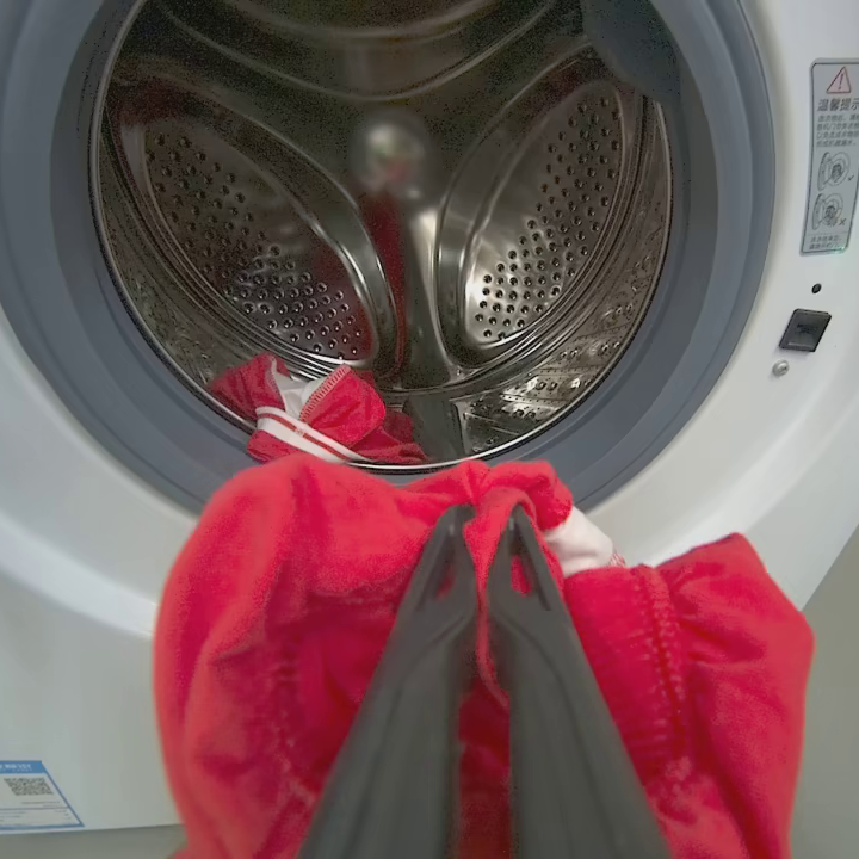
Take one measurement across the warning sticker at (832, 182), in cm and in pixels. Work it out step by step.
Real span ≈ 8.1 cm
Edge pixels: (829, 253), (840, 60)
Apparent span = √((840 − 829)² + (253 − 60)²) = 193 px
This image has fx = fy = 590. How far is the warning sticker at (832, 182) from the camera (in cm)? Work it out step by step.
Distance from the camera = focal length × real span ÷ apparent span = 590 × 8.1 ÷ 193 = 24.8 cm
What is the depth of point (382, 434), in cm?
37.7
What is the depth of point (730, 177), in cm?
24.2
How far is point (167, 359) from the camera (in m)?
0.313
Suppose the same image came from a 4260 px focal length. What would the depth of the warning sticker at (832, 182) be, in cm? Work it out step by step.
Distance from the camera = focal length × real span ÷ apparent span = 4260 × 8.1 ÷ 193 = 178.8 cm
